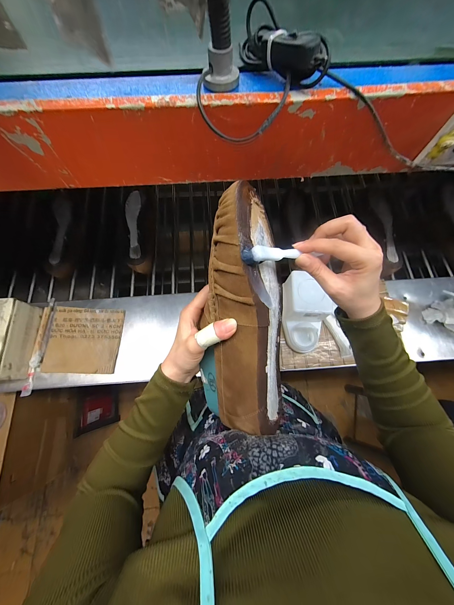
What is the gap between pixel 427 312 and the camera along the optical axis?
63.4 centimetres

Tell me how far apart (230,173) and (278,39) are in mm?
129

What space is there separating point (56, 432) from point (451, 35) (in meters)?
1.29

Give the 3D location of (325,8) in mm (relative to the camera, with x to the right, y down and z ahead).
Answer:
(129, -382, 291)

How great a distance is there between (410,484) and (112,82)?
58.5 cm

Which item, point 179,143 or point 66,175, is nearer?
point 179,143

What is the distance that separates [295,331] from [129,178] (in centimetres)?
48.9

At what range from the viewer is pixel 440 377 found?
4.425 feet

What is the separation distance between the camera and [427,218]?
0.80 metres

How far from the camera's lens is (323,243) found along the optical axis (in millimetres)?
237

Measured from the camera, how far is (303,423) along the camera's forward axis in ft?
1.08

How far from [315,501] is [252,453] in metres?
0.06

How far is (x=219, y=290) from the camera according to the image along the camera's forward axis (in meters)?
0.23

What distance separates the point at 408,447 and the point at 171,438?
355mm

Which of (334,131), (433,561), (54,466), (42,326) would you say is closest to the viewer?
(433,561)

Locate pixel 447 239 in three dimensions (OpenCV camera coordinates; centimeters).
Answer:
(73.2, -20.9, 74.2)

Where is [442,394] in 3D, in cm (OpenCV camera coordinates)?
(129.1, 55.3, 134.1)

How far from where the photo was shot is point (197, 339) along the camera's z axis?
9.46 inches

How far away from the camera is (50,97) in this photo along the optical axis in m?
0.23

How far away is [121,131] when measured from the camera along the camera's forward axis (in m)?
0.25

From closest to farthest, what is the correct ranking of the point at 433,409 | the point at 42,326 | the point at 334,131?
1. the point at 334,131
2. the point at 433,409
3. the point at 42,326

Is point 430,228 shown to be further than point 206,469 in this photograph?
Yes

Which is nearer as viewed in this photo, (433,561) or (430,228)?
(433,561)
